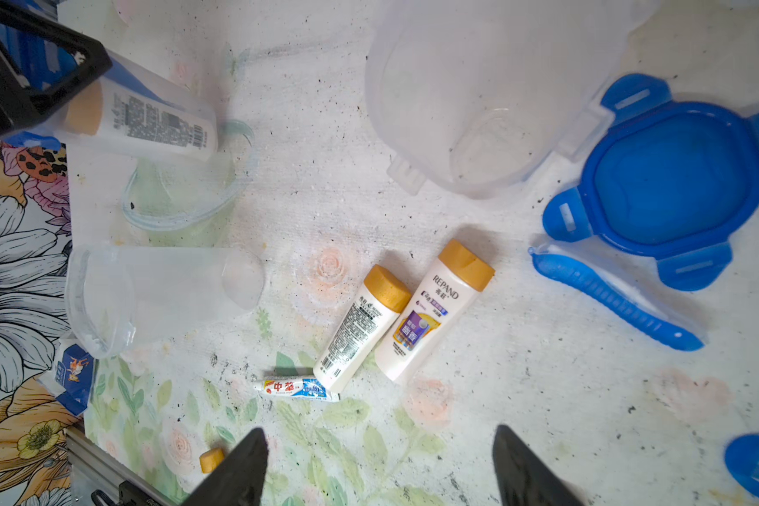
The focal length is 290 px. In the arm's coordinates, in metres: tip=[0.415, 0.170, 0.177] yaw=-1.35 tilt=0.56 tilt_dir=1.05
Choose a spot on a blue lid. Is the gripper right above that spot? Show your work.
Blue lid: at (682, 163)
Spot straight below the gripper: (464, 317)
Error right in the picture: about 0.127 m
Error up in the picture: about 0.105 m
Picture right, in the arm's axes = (cos(yaw), sin(yaw)) = (cos(-1.35), sin(-1.35)) = (0.219, -0.976)
Picture up, in the arm's axes = (-sin(yaw), cos(yaw)) = (0.976, 0.219)
Move = error right * picture right + error up * picture up = 0.127 * (0.219, -0.976) + 0.105 * (0.976, 0.219) = (0.130, -0.101) m
Goal = tip + move = (0.415, 0.170) + (0.130, -0.101) = (0.545, 0.069) m
Length of the move = sqrt(0.130^2 + (-0.101)^2) = 0.165 m
Lined up (within 0.02 m)? 0.165 >= 0.02, so no
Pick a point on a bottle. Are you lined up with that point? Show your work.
Bottle: at (381, 299)
Spot straight below the gripper: (464, 317)
Error right in the picture: about -0.066 m
Error up in the picture: about 0.014 m
Picture right, in the arm's axes = (cos(yaw), sin(yaw)) = (cos(-1.35), sin(-1.35)) = (0.219, -0.976)
Picture up, in the arm's axes = (-sin(yaw), cos(yaw)) = (0.976, 0.219)
Move = error right * picture right + error up * picture up = -0.066 * (0.219, -0.976) + 0.014 * (0.976, 0.219) = (-0.001, 0.067) m
Goal = tip + move = (0.415, 0.170) + (-0.001, 0.067) = (0.414, 0.237) m
Length of the move = sqrt((-0.001)^2 + 0.067^2) = 0.067 m
Lined up (within 0.02 m)? 0.067 >= 0.02, so no
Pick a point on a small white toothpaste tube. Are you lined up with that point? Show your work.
Small white toothpaste tube: at (306, 388)
Spot straight below the gripper: (464, 317)
Error right in the picture: about -0.160 m
Error up in the picture: about -0.086 m
Picture right, in the arm's axes = (cos(yaw), sin(yaw)) = (cos(-1.35), sin(-1.35)) = (0.219, -0.976)
Picture up, in the arm's axes = (-sin(yaw), cos(yaw)) = (0.976, 0.219)
Move = error right * picture right + error up * picture up = -0.160 * (0.219, -0.976) + (-0.086) * (0.976, 0.219) = (-0.119, 0.137) m
Goal = tip + move = (0.415, 0.170) + (-0.119, 0.137) = (0.296, 0.307) m
Length of the move = sqrt((-0.119)^2 + 0.137^2) = 0.181 m
Lined up (within 0.02 m)? 0.181 >= 0.02, so no
